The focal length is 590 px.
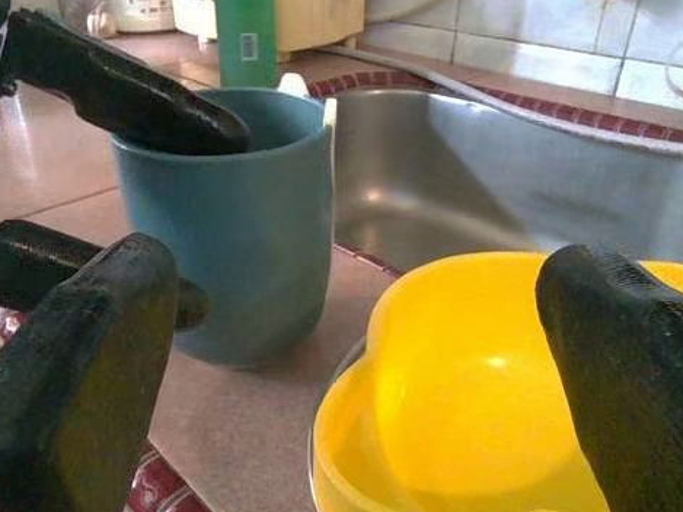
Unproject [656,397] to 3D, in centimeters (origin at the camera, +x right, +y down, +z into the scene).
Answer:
(3.6, 1.6, 7.0)

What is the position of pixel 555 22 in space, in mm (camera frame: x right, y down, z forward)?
(220, -240, 600)

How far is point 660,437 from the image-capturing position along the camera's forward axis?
69 mm

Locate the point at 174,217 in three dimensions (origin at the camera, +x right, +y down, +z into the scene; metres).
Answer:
(-0.052, -0.012, 0.178)

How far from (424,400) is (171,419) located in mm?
95

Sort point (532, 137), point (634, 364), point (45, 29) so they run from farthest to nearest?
1. point (532, 137)
2. point (45, 29)
3. point (634, 364)

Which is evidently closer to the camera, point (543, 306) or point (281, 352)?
point (543, 306)

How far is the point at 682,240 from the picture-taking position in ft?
1.636

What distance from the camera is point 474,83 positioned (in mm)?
624

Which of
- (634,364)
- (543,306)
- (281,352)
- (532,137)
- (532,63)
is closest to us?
(634,364)

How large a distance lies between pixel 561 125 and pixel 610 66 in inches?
4.21

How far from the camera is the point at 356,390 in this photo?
0.473 ft

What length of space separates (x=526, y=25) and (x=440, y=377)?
1.791ft

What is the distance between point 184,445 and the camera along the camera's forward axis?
204 millimetres

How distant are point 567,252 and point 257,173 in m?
0.099

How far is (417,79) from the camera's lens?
25.64 inches

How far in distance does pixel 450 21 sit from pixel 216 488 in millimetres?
625

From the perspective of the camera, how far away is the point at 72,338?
0.065m

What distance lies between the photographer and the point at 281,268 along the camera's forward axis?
19.6cm

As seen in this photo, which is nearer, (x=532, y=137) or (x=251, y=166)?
(x=251, y=166)

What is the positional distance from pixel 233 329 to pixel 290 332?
0.90 inches

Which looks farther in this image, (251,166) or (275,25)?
(275,25)

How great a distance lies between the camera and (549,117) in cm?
54.8
